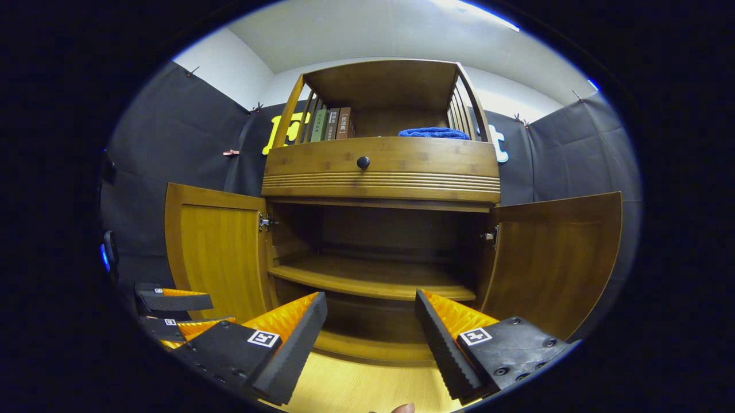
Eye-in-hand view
From where the camera stands, is the wooden shoe cabinet at (380, 171) or the inner shelf at (373, 277) closer? Tell me briefly.

I'd say the wooden shoe cabinet.

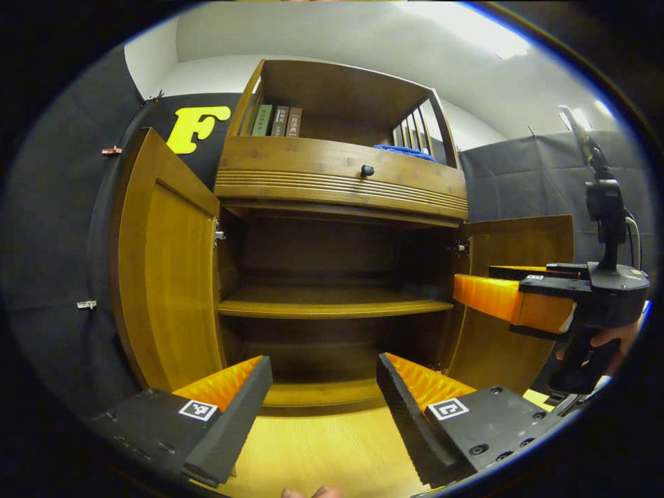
From where the camera stands, is the inner shelf at (330, 303) or the surface at (218, 182) closer? Tell me briefly.

I'd say the surface at (218, 182).

